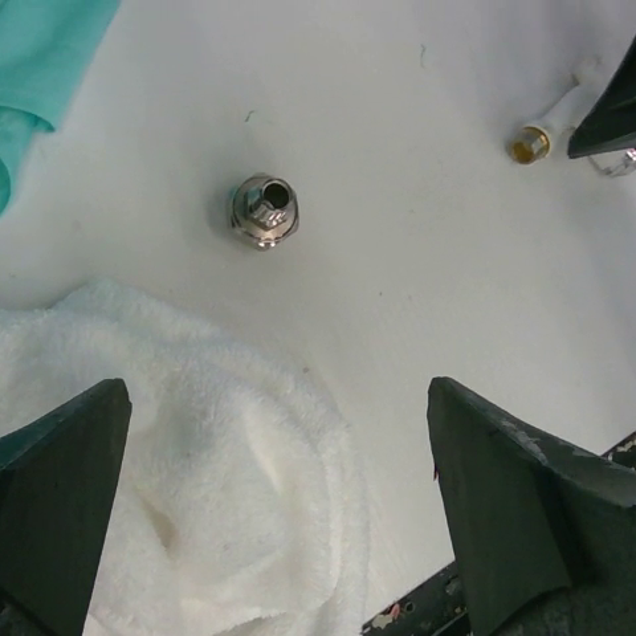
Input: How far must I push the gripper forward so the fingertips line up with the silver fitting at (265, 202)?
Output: Around 15.5 centimetres to go.
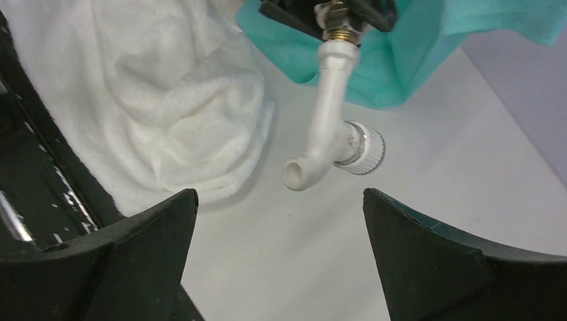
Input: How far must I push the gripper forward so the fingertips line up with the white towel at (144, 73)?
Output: Around 25.4 centimetres to go.
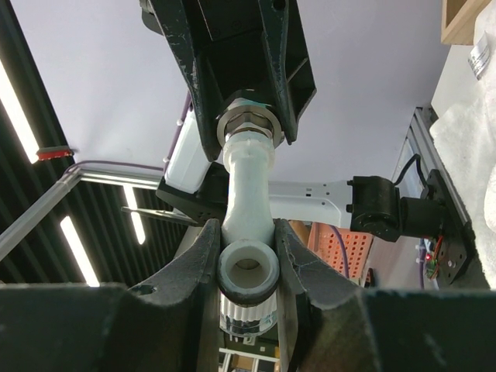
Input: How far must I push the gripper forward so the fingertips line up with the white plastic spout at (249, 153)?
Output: Around 3.0 centimetres to go.
